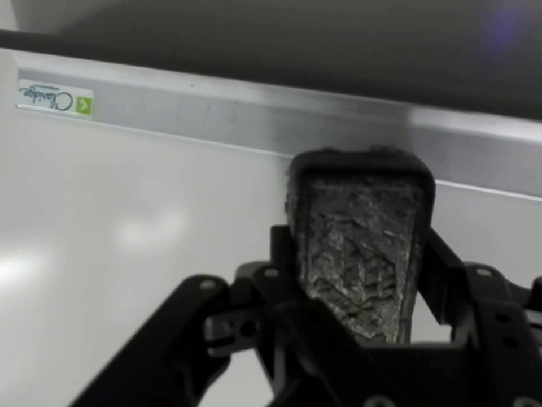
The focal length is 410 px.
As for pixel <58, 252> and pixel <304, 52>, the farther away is pixel <58, 252>.
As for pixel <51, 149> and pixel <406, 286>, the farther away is pixel <51, 149>.
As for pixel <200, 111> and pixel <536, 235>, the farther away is pixel <200, 111>.
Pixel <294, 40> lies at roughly 202 millimeters from the camera.
